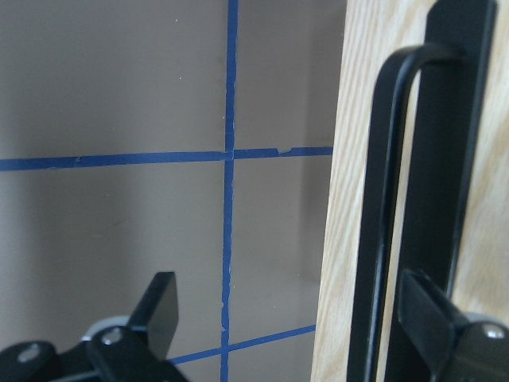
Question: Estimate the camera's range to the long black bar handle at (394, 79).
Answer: 12.3 cm

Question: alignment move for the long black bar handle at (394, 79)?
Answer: right by 3.3 cm, then up by 8.1 cm

